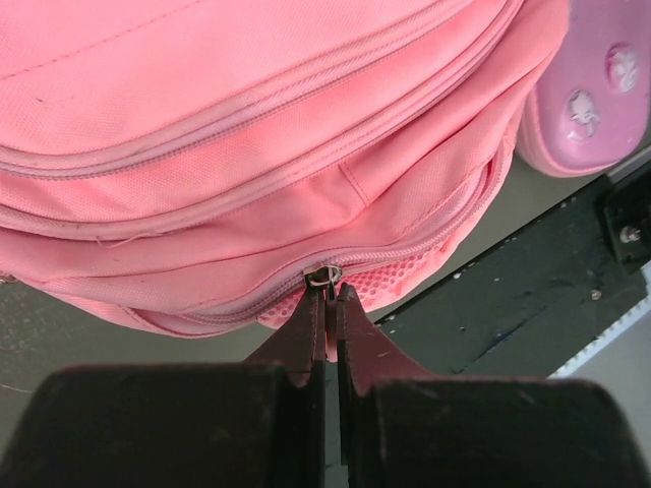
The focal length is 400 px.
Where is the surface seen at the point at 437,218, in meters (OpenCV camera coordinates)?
(0.042, -0.010, 0.154)

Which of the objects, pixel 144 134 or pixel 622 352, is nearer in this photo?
pixel 144 134

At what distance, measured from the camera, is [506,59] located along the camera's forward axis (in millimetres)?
160

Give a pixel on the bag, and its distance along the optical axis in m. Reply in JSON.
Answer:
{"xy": [254, 132], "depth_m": 0.132}

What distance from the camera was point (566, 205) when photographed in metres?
0.289

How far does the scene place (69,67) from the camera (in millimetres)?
106

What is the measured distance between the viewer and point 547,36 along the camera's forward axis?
0.521 feet

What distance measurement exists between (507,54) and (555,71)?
6.6 cm

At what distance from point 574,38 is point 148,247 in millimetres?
232

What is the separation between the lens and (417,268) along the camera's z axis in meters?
0.160

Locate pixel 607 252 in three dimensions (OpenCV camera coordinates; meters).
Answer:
(0.216, 0.006, 0.307)

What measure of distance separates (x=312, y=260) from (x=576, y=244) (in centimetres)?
24.8

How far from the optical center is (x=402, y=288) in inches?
6.29

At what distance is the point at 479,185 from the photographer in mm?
163

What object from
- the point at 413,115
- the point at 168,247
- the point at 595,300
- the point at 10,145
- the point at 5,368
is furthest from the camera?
the point at 595,300

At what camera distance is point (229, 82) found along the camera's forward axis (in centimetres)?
12.1

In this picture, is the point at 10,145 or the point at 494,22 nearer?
the point at 10,145

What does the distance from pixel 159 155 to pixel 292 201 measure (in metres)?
0.048
